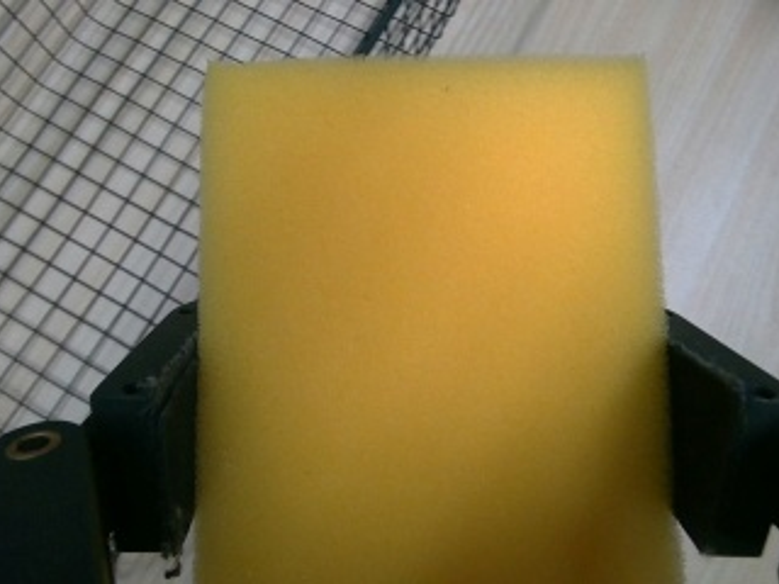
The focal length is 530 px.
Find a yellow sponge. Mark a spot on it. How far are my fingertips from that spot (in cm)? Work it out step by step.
Where the fingertips would meet: at (415, 327), depth ≈ 11.4 cm
Yellow sponge: at (432, 424), depth ≈ 7.4 cm
Forward = object depth - fingertip depth = 7.4 - 11.4 = -4.0 cm
Right of the fingertips ≈ -0.1 cm
Down from the fingertips ≈ 1.1 cm
Total distance = sqrt(forward^2 + right^2 + down^2) = sqrt((-4.0)^2 + (-0.1)^2 + 1.1^2) = 4.1 cm
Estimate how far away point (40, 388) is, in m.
0.211
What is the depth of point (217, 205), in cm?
7.7
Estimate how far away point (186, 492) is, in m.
0.074
